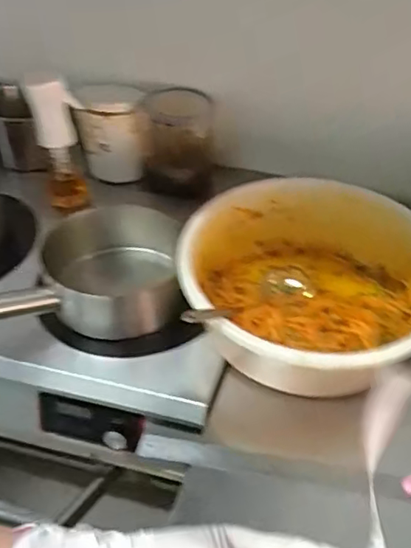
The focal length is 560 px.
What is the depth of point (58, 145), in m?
0.897
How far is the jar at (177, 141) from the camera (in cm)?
103.1
